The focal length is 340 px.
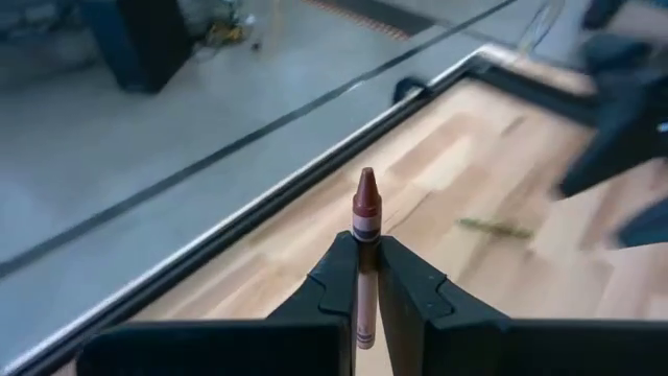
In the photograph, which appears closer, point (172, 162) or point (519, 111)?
point (519, 111)

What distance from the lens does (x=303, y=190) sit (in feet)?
1.596

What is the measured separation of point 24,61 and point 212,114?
4.661 ft

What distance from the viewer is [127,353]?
3.6 centimetres

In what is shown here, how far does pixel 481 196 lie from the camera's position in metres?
0.488

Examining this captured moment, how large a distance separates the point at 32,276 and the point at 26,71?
1790 mm

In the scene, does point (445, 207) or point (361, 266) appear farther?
point (445, 207)

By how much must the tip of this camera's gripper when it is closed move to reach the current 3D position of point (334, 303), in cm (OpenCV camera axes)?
(-1.1, 0.2, -4.6)

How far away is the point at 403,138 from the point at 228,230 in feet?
1.057

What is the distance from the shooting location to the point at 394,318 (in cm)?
7.7

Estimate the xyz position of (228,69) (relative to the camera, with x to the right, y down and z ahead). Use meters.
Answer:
(-0.788, -0.883, 2.437)

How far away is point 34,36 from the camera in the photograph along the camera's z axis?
86.71 inches

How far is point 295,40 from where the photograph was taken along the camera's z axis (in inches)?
108.31

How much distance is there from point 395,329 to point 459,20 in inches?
137.95

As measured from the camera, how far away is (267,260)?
1.358 ft

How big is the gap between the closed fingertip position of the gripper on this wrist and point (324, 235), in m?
0.333

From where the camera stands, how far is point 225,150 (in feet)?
6.033

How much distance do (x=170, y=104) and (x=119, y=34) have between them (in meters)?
0.461

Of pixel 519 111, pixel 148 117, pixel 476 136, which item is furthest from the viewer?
pixel 148 117

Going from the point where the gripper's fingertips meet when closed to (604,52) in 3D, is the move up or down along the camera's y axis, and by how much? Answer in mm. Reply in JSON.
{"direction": "up", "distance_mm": 106}

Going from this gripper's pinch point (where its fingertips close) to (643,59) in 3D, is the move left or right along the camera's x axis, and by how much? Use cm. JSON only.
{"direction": "right", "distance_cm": 17.2}

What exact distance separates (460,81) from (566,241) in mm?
394

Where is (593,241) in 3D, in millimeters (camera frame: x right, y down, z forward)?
(336, 66, 438)

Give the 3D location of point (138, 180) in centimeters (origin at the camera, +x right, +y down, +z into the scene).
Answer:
(-99.7, -5.7, 168.5)

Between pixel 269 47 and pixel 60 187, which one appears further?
pixel 269 47

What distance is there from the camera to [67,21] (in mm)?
2234

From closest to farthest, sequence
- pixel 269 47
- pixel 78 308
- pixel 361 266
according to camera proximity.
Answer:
pixel 361 266 < pixel 78 308 < pixel 269 47
